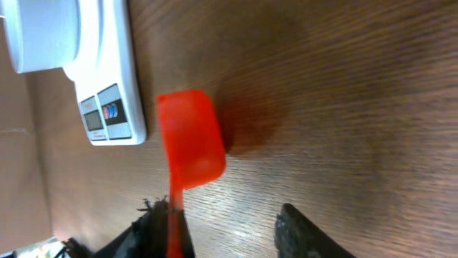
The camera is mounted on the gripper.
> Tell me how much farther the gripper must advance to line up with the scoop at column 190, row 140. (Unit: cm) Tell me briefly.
4.1 centimeters in the pointing direction.
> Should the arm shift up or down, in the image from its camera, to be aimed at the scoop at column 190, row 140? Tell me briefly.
Direction: up.
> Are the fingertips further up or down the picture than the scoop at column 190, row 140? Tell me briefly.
The fingertips are further down in the picture.
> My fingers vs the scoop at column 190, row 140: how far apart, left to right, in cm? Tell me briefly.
2.0 centimeters left or so.
